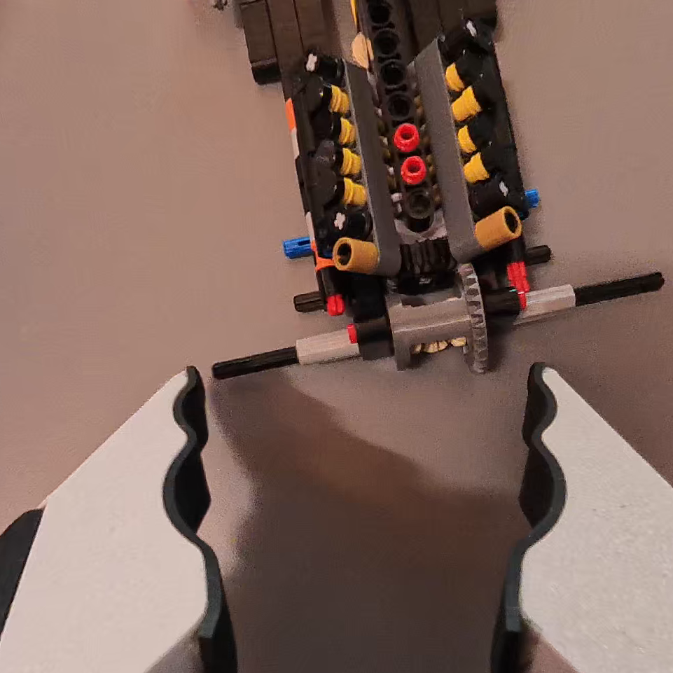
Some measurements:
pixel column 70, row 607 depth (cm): 7.0
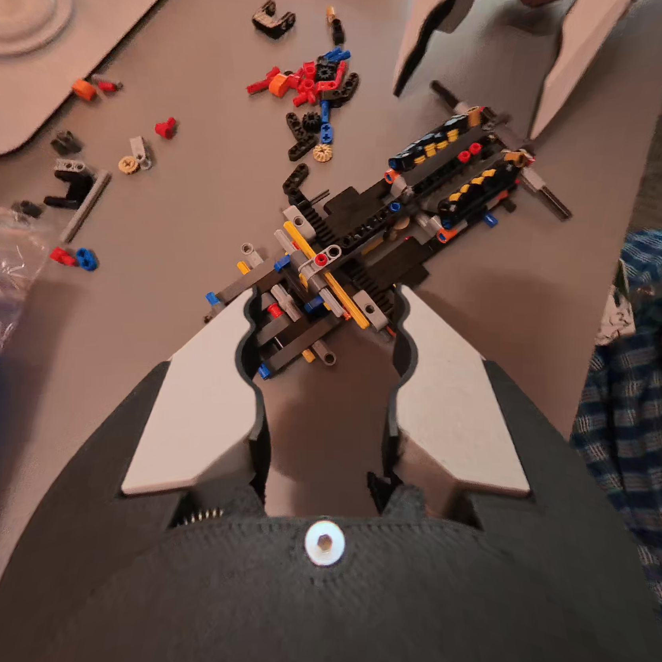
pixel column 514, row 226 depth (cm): 19.6
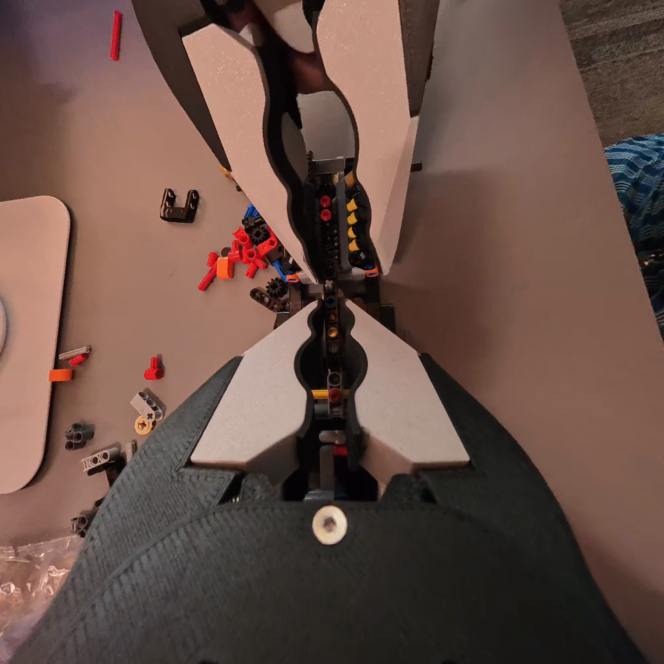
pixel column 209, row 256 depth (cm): 19.4
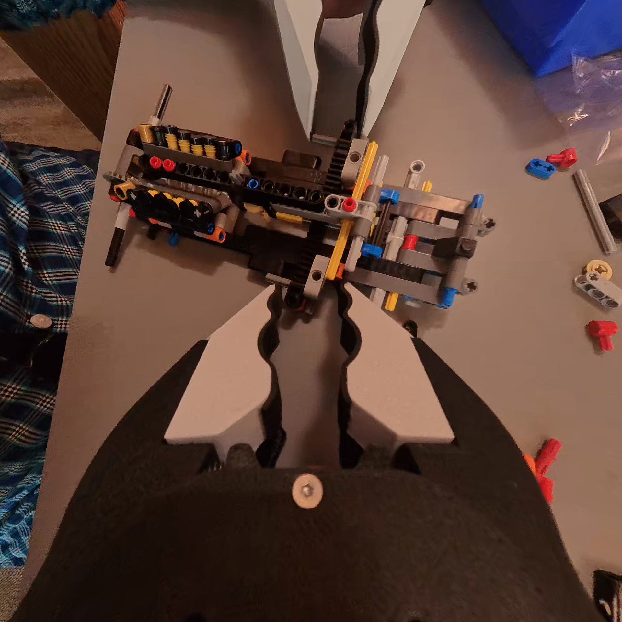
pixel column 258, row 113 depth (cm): 19.0
